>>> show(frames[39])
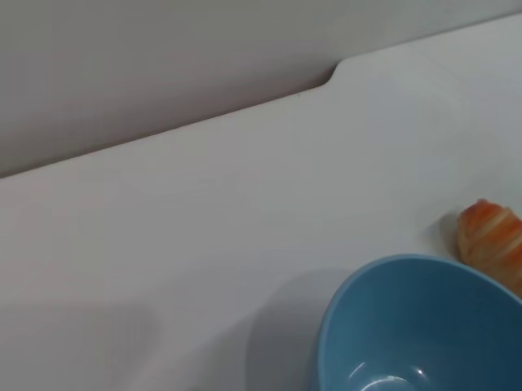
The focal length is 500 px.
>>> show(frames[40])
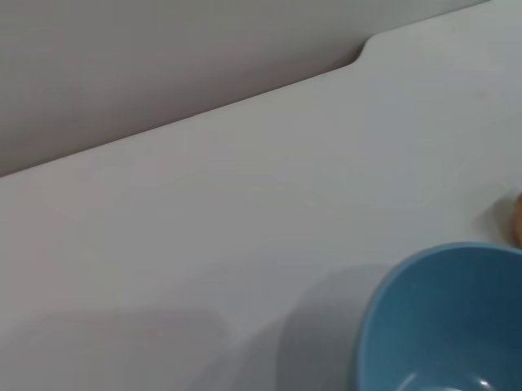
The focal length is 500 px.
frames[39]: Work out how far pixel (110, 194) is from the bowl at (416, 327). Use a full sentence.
Taking depth into account, pixel (110, 194) and the bowl at (416, 327) are 205 mm apart.
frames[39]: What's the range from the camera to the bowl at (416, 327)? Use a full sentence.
The camera depth at the bowl at (416, 327) is 287 mm.
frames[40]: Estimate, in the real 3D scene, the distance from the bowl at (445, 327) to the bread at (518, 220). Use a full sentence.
The distance of the bowl at (445, 327) from the bread at (518, 220) is about 125 mm.
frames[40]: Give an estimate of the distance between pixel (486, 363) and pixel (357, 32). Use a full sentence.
In the real scene, pixel (486, 363) and pixel (357, 32) are separated by 288 mm, point to point.
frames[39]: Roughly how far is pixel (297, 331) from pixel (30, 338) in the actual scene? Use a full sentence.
The distance separating pixel (297, 331) and pixel (30, 338) is roughly 149 mm.
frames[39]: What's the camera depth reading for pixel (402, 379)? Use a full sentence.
Seen from the camera, pixel (402, 379) lies at a depth of 294 mm.
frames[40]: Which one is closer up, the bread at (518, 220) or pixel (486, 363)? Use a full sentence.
Comparing the bread at (518, 220) with pixel (486, 363), the nearer to the camera is pixel (486, 363).
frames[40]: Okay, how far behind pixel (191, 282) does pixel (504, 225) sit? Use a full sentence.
With pixel (191, 282) set to zero depth, pixel (504, 225) sits at 72 mm.
